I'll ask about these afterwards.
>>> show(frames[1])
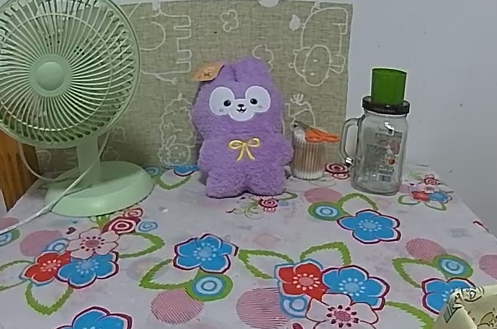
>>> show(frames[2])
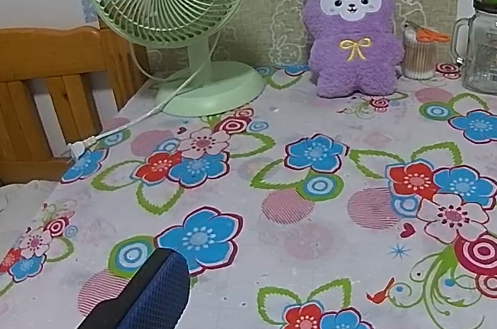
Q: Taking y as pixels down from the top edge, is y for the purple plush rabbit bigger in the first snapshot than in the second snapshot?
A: yes
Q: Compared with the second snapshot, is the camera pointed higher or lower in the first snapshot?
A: higher
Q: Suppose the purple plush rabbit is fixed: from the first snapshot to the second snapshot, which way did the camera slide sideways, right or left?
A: left
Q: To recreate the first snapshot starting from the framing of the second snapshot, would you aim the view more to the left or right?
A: right
